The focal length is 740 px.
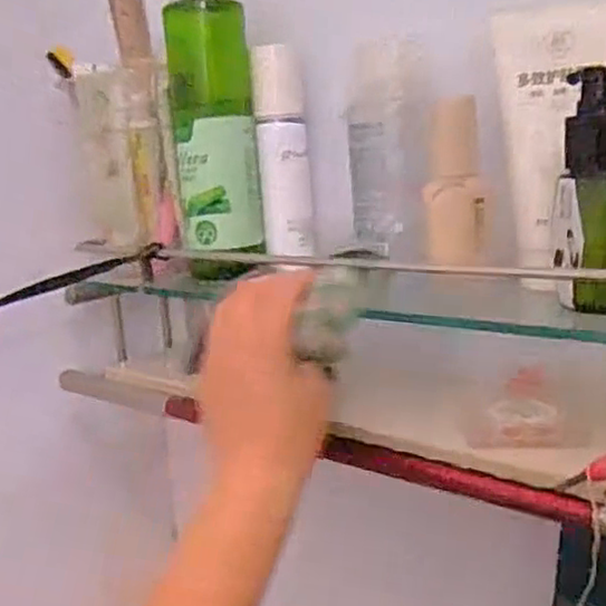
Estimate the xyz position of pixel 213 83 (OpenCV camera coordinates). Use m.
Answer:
(-0.063, -0.156, 0.528)

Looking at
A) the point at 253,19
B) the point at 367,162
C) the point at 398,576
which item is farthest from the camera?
the point at 398,576

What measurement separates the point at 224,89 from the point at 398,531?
39.6 cm

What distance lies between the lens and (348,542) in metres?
0.65

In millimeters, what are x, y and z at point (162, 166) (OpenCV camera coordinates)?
(-106, -103, 561)

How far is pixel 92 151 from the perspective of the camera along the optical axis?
1.838ft

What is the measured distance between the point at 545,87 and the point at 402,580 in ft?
1.42

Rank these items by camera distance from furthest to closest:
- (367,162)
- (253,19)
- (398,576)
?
(398,576)
(253,19)
(367,162)

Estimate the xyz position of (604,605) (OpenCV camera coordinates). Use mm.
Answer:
(169, 169, 409)

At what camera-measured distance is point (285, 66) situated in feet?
1.71

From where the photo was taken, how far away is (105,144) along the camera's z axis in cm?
55.1

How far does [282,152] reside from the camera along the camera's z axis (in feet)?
1.74

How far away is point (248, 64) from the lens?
0.53 meters

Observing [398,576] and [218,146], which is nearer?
[218,146]

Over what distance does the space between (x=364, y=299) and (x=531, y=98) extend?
0.472ft

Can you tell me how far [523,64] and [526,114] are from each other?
2.7cm

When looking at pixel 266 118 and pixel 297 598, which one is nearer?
pixel 266 118

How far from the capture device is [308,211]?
21.33 inches

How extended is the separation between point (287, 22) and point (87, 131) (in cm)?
16.7

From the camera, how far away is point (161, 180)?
1.857ft

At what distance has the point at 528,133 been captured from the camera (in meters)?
0.41

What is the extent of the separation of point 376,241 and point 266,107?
15.0cm

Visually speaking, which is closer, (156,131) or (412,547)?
(156,131)
